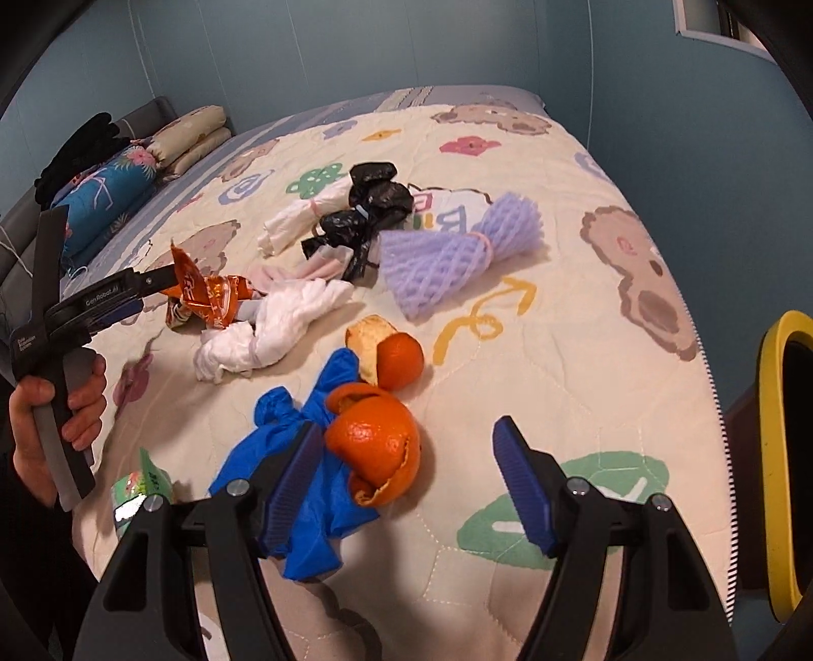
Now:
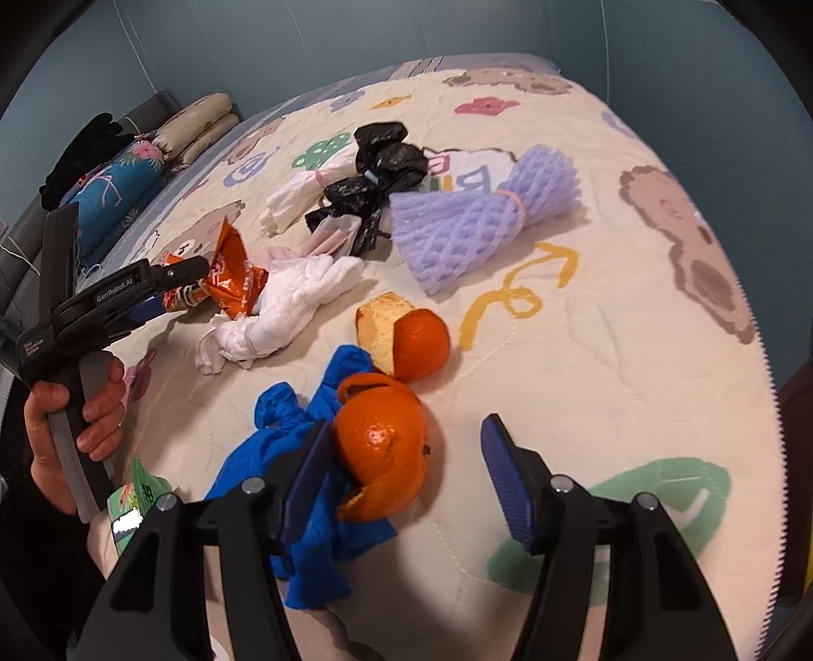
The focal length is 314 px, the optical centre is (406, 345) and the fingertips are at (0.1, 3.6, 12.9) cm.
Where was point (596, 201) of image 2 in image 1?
[558, 240]
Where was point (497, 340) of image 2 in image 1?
[463, 357]
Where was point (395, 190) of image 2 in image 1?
[383, 226]
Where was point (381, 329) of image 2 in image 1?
[366, 346]
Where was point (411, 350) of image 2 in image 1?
[391, 365]
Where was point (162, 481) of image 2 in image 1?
[164, 473]
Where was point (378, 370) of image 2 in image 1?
[364, 381]
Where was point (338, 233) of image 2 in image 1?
[336, 262]
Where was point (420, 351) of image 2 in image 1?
[399, 366]
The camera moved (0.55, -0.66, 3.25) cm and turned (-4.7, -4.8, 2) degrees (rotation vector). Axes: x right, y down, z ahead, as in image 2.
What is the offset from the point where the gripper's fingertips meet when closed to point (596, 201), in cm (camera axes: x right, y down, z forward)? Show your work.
Same point in image 1: (558, 240)
Lens distortion: too large to triangulate
Estimated depth ≈ 17.5 cm
Right of the camera ≈ 13.5 cm
Down from the camera ≈ -10.3 cm
Offset = (right, down, depth) − fingertips = (13.5, -10.3, 17.5) − (0.1, 3.6, 12.9) = (13.4, -13.9, 4.6) cm
If I closed now, would that point be between the fingertips? no
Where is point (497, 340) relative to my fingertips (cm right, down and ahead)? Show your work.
Same point in image 1: (463, 357)
Lens distortion: small
Corrected for the turn = (463, 357) rotated by (4.7, 4.8, -2) degrees = (491, 329)
Parallax in y = 329 − 340 = -11 px
Pixels from centre = 329 − 345 = -16 px
Depth = (focal length × move down − pixels from centre × move ahead) / parallax = (314 × (-0.66) − (-16) × 3.25) / (-11) = (-207.24 − (-52)) / (-11) = -155.24 / (-11) = 14.1 cm
Right of the camera = (x − centre x) × depth / focal length = (497 − 406) × 14.1 / 314 = 4.1 cm
Down from the camera = (y − centre y) × depth / focal length = (340 − 345) × 14.1 / 314 = -0.2 cm
Offset = (right, down, depth) − fingertips = (4.1, -0.2, 14.1) − (0.1, 3.6, 12.9) = (4.0, -3.8, 1.2) cm
If I closed now, would that point be between the fingertips? no
